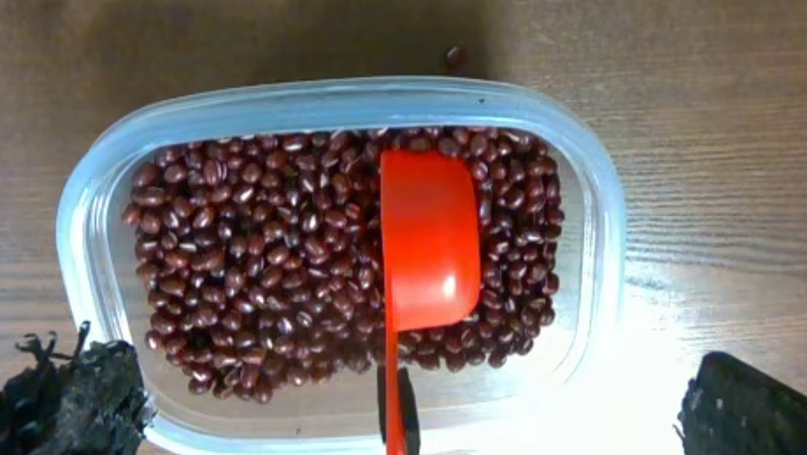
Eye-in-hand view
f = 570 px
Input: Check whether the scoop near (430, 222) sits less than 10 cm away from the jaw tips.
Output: Yes
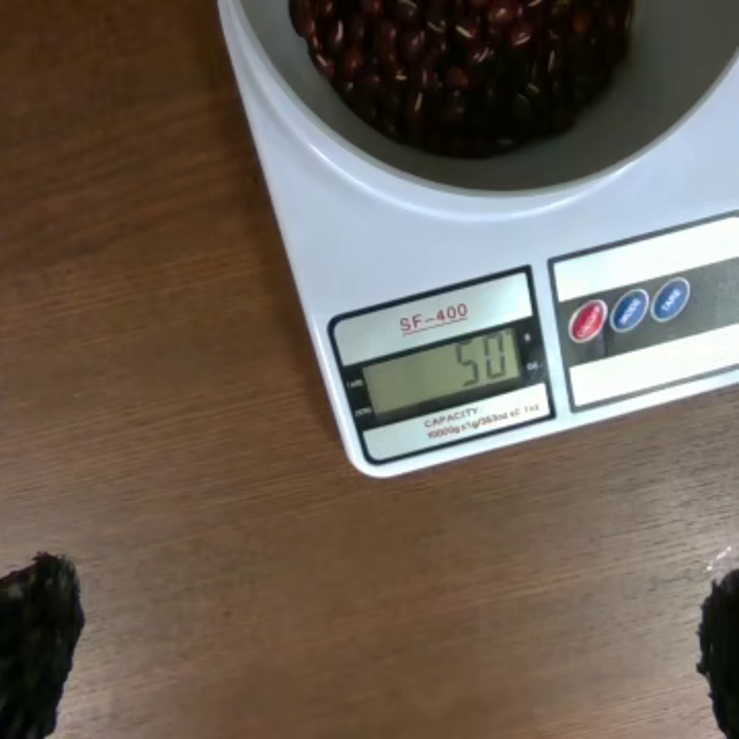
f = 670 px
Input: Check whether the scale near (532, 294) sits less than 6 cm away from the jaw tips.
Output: No
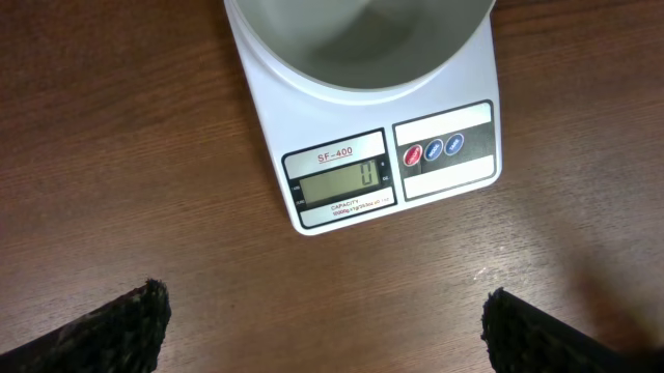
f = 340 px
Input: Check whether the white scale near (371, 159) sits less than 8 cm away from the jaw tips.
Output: No
